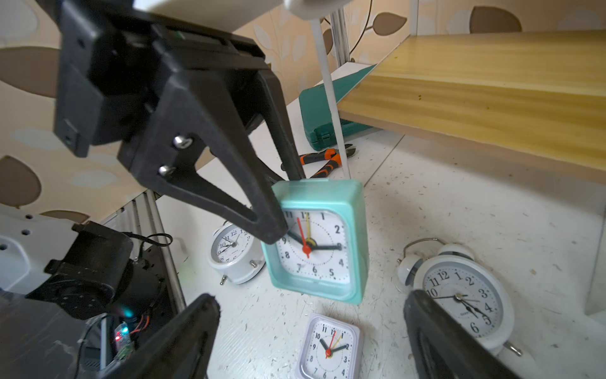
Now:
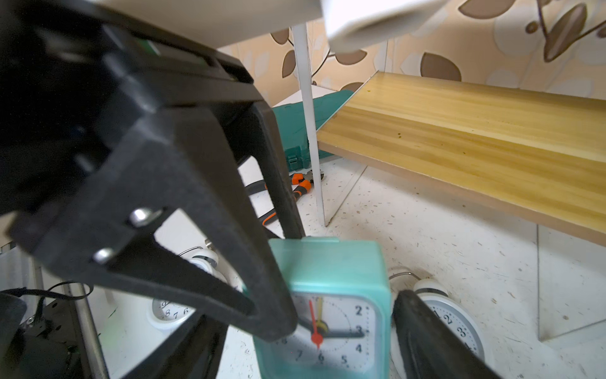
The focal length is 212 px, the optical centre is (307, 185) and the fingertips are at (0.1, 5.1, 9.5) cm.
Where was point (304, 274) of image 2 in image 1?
[294, 197]
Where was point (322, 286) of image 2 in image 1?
[303, 203]
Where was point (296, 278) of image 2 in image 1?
[287, 199]
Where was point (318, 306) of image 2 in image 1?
[307, 225]
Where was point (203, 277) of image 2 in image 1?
[224, 195]
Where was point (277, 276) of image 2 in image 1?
[269, 192]
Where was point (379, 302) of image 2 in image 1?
[344, 215]
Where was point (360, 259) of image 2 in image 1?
[339, 189]
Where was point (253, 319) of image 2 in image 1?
[255, 223]
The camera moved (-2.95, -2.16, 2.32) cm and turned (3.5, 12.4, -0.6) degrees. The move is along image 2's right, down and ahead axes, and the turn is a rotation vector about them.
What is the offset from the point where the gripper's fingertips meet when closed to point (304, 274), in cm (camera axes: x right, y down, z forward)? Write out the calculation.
In image 1: (294, 197)
Lens distortion: small, but non-square pixels can throw off triangulation
Estimated depth ~ 8.7 cm
Right of the camera ~ -0.1 cm
Down from the camera ~ 3.4 cm
From the fingertips = (right, down, depth) - fingertips = (-0.1, 3.4, 8.7) - (0.1, 5.1, 9.5) = (-0.2, -1.7, -0.8) cm
Would the fingertips close on that exact spot? no
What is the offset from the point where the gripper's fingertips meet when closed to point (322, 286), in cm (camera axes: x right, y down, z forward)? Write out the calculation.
In image 1: (303, 203)
Lens distortion: small
Corrected for the turn = (303, 203) rotated by (-3.5, -12.4, 0.6) degrees = (256, 217)
Shift in y = 217 - 286 = -69 px
Pixels from centre = 217 - 185 = 32 px
Depth = (focal length * move down - pixels from centre * move ahead) / shift = (212 * (-2.16) - 32 * 2.32) / (-69) = (-457.92 - 74.24) / (-69) = -532.16 / (-69) = 7.7 cm
Right of the camera ~ 0.5 cm
Down from the camera ~ 3.4 cm
From the fingertips = (right, down, depth) - fingertips = (0.5, 3.4, 7.7) - (0.1, 5.1, 9.5) = (0.4, -1.7, -1.8) cm
Would the fingertips close on that exact spot? no
